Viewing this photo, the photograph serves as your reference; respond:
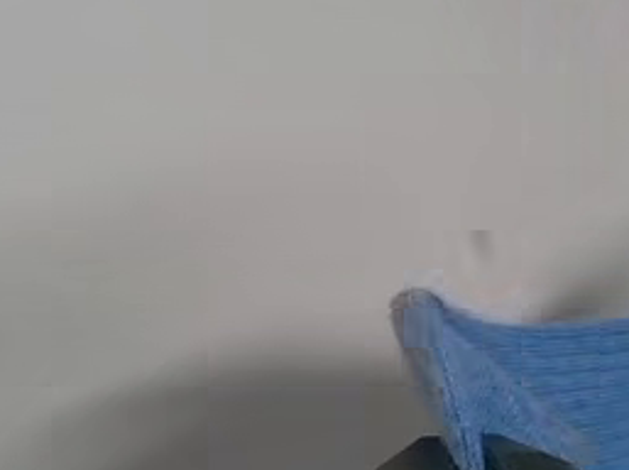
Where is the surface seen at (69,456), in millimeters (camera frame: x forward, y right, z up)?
(138, -35, -32)

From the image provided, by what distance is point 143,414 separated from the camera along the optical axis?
149 millimetres

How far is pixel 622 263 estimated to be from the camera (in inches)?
10.53

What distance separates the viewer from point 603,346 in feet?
0.426

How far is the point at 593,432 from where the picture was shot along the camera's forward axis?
0.125 m

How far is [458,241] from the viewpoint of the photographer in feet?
0.738

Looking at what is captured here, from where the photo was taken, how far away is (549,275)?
0.242m

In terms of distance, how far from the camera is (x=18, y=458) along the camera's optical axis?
133 millimetres

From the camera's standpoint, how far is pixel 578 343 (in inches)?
5.05

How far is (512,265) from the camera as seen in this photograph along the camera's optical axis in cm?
23.4

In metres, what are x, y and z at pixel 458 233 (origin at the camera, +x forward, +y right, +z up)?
(0.226, 0.034, 0.000)

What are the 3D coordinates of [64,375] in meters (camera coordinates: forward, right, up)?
(0.144, -0.037, -0.021)
